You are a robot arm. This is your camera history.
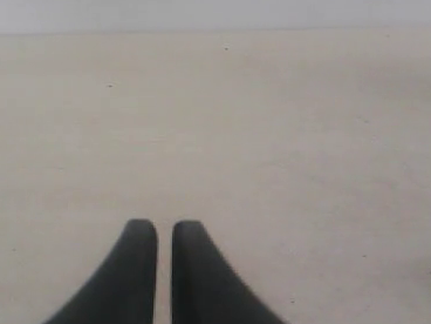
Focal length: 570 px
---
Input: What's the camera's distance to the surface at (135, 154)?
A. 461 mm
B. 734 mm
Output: A. 461 mm
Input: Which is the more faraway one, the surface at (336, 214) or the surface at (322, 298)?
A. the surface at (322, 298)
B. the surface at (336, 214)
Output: B. the surface at (336, 214)
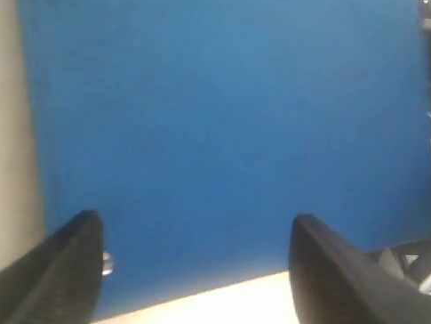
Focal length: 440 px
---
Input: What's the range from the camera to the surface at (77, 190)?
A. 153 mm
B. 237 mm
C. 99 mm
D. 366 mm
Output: A. 153 mm
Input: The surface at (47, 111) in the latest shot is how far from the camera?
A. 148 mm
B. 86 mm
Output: A. 148 mm
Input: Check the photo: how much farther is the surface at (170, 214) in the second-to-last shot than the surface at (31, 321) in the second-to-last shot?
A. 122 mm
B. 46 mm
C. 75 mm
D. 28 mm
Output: C. 75 mm
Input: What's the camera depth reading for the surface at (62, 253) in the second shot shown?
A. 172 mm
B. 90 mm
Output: B. 90 mm
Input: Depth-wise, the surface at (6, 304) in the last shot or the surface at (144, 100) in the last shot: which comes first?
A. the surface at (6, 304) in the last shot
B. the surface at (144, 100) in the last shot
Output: A. the surface at (6, 304) in the last shot
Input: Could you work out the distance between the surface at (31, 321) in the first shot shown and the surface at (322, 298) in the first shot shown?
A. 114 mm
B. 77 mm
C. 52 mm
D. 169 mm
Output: D. 169 mm
